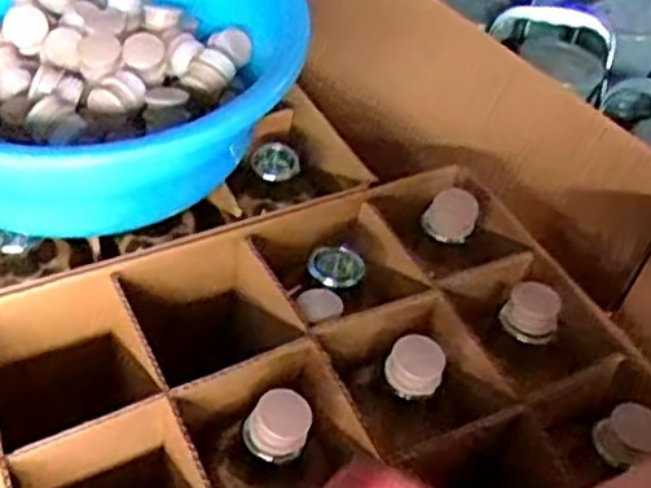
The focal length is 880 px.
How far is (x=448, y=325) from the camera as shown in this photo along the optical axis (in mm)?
687

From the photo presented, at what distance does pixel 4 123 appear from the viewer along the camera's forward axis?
0.725 meters

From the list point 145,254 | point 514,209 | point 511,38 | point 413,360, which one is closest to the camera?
point 413,360

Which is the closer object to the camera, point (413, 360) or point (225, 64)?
point (413, 360)

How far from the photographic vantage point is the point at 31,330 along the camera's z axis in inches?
26.66

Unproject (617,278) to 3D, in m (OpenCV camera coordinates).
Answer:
(0.269, 0.032, 0.837)

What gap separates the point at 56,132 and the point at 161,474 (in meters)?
0.293

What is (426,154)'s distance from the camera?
36.35 inches

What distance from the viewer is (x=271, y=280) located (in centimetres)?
69.9

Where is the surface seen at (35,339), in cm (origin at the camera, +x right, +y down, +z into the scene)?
(-23.1, 7.7, 68.6)

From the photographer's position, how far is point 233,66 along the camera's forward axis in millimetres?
769

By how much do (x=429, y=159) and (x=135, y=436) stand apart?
458 millimetres

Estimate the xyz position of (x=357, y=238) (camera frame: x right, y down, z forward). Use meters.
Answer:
(0.028, -0.005, 0.768)

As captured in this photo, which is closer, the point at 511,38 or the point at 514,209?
the point at 514,209

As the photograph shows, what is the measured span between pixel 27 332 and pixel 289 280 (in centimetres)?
21.9

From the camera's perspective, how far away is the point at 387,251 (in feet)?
2.459

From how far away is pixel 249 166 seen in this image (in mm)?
783

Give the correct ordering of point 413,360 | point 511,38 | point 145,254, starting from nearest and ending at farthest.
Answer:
point 413,360, point 145,254, point 511,38

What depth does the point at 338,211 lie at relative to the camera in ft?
2.523

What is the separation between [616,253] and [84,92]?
0.491 meters

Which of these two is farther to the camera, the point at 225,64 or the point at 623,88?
the point at 623,88

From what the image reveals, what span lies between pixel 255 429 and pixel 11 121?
343mm

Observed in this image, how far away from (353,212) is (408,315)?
4.60 inches
